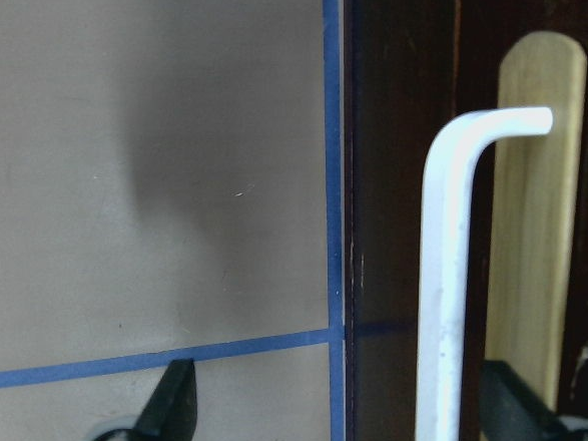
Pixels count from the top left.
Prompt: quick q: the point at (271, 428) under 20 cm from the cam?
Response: No.

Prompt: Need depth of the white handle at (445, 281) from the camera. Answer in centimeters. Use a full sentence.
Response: In this image, the depth of the white handle at (445, 281) is roughly 13.4 cm.

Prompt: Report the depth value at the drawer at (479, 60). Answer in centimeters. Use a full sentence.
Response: The drawer at (479, 60) has a depth from the camera of 16.9 cm.

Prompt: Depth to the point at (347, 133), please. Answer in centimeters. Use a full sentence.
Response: Relative to the camera, the point at (347, 133) sits at a depth of 28.6 cm.

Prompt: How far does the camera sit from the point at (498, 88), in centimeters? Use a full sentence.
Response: Seen from the camera, the point at (498, 88) lies at a depth of 15.1 cm.

